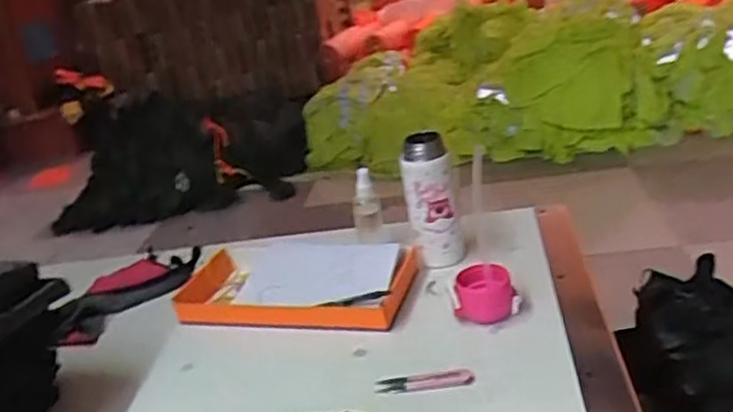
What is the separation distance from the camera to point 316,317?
2.813ft

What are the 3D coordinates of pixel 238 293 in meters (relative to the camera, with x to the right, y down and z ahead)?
(-0.184, 0.125, 0.977)

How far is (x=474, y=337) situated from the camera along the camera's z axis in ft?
2.546

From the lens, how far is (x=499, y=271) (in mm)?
829

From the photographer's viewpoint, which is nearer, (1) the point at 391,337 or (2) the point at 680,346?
(1) the point at 391,337

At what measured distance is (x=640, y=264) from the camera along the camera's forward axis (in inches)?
96.04

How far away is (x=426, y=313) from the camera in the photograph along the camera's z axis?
2.735ft

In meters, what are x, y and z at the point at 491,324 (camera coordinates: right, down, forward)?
(0.146, 0.139, 0.798)

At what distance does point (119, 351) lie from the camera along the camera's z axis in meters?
0.865

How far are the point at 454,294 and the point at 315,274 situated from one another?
9.54 inches

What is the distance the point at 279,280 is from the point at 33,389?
35.0 centimetres

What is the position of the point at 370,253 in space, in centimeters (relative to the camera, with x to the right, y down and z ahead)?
(0.5, 6.6, 94.0)

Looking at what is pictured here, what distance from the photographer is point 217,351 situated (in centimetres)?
85.9

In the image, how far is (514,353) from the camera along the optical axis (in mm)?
753

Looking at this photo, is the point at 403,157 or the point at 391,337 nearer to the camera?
the point at 391,337

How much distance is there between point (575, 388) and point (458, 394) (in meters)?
0.126

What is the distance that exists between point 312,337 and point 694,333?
28.99 inches

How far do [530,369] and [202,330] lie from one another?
16.79 inches

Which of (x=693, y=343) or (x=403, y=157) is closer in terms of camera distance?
(x=403, y=157)

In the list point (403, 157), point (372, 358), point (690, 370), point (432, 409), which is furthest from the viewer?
point (690, 370)

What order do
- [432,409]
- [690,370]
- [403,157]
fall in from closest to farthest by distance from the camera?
[432,409]
[403,157]
[690,370]

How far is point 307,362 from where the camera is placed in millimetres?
802

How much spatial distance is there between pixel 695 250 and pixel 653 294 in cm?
148.2
